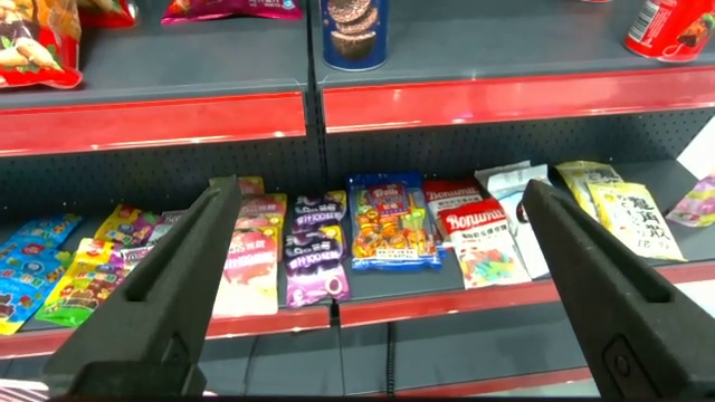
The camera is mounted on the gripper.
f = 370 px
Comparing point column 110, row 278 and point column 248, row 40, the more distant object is point column 110, row 278.
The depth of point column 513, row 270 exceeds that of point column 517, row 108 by 30 cm.
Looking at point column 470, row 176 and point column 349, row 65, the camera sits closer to point column 349, row 65.
